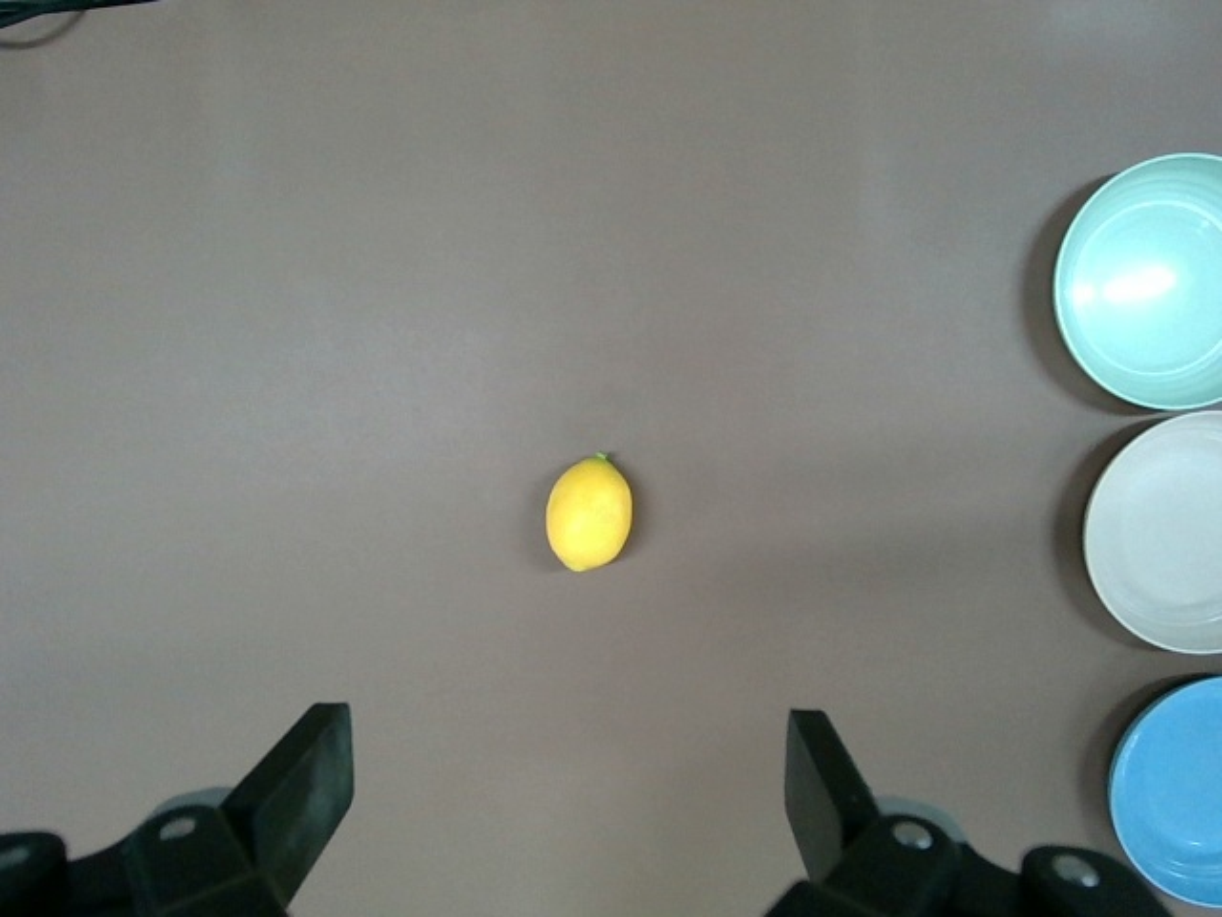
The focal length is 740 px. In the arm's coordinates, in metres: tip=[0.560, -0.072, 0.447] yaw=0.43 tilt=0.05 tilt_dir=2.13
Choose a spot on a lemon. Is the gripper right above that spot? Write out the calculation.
Lemon: at (592, 497)
Where the gripper would land: (608, 529)
Offset right in the picture: about -0.011 m
Offset up in the picture: about 0.025 m
Picture right, in the arm's axes = (cos(yaw), sin(yaw)) = (cos(0.43), sin(0.43)) = (0.909, 0.417)
Picture up, in the arm's axes = (-sin(yaw), cos(yaw)) = (-0.417, 0.909)
Move = offset right * picture right + offset up * picture up = -0.011 * (0.909, 0.417) + 0.025 * (-0.417, 0.909) = (-0.020, 0.018) m
Goal = tip + move = (0.560, -0.072) + (-0.020, 0.018) = (0.540, -0.054) m
Distance to move = sqrt((-0.020)^2 + 0.018^2) = 0.027 m
Lined up (within 0.02 m)? 0.027 >= 0.02, so no
